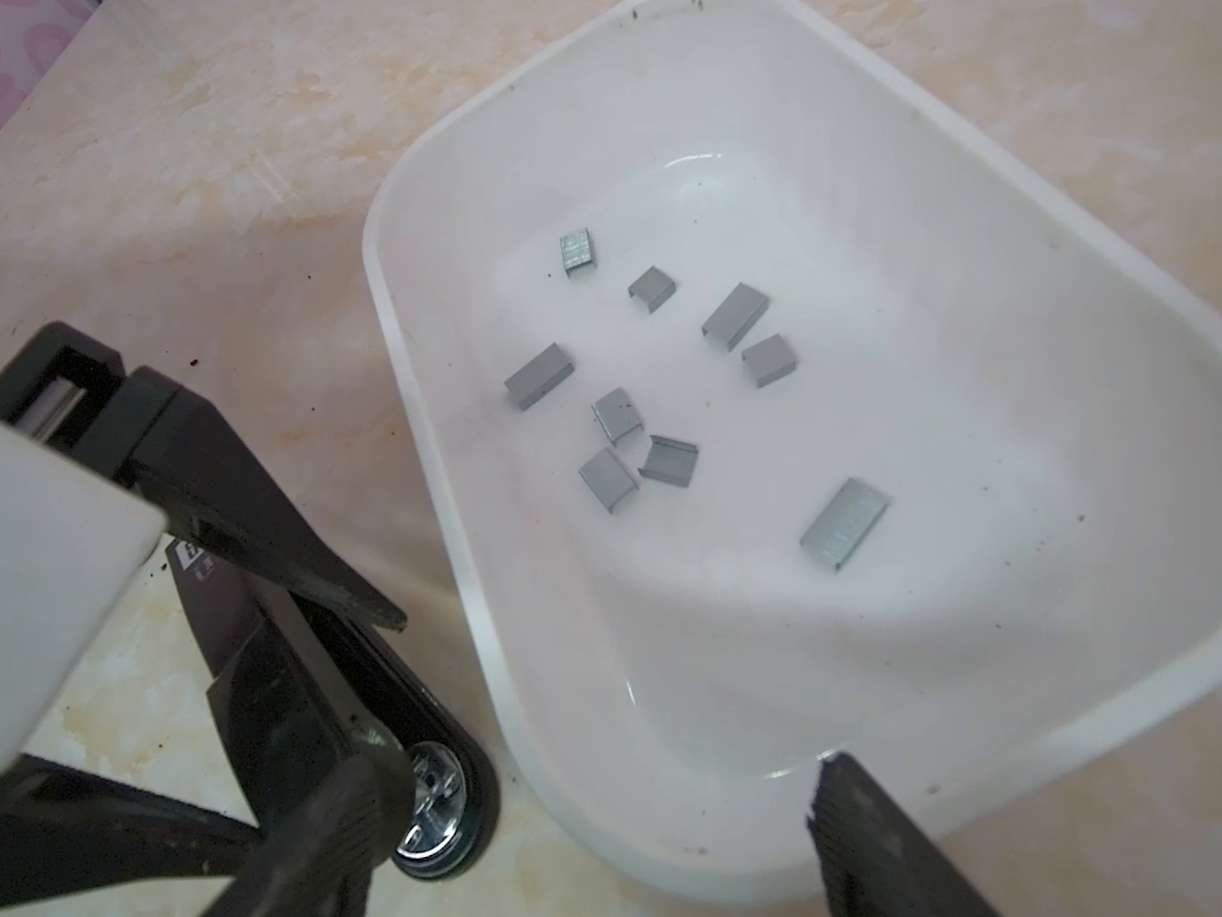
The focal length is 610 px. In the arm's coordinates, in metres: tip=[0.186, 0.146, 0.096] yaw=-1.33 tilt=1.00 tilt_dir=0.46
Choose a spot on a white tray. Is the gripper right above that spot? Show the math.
White tray: pixel (839, 177)
Going straight down, the gripper lands at: (643, 791)
Gap right in the image ≈ 0.072 m
Gap up in the image ≈ 0.171 m
Image right, in the arm's axes = (cos(yaw), sin(yaw)) = (cos(-1.33), sin(-1.33)) = (0.238, -0.971)
Image up, in the arm's axes = (-sin(yaw), cos(yaw)) = (0.971, 0.238)
Move = gap right · image right + gap up · image up = 0.072 · (0.238, -0.971) + 0.171 · (0.971, 0.238) = (0.183, -0.029) m
Target = tip + move = (0.186, 0.146) + (0.183, -0.029) = (0.369, 0.117) m
Length of the move = √(0.183² + (-0.029)²) = 0.185 m
Lined up (within 0.02 m)? 0.185 ≥ 0.02, so no
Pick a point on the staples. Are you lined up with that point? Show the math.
Staples: pixel (616, 414)
Going straight down, the gripper lands at: (643, 791)
Gap right in the image ≈ -0.016 m
Gap up in the image ≈ 0.113 m
Image right, in the arm's axes = (cos(yaw), sin(yaw)) = (cos(-1.33), sin(-1.33)) = (0.238, -0.971)
Image up, in the arm's axes = (-sin(yaw), cos(yaw)) = (0.971, 0.238)
Move = gap right · image right + gap up · image up = -0.016 · (0.238, -0.971) + 0.113 · (0.971, 0.238) = (0.106, 0.042) m
Target = tip + move = (0.186, 0.146) + (0.106, 0.042) = (0.292, 0.188) m
Length of the move = √(0.106² + 0.042²) = 0.114 m
Lined up (within 0.02 m)? 0.114 ≥ 0.02, so no
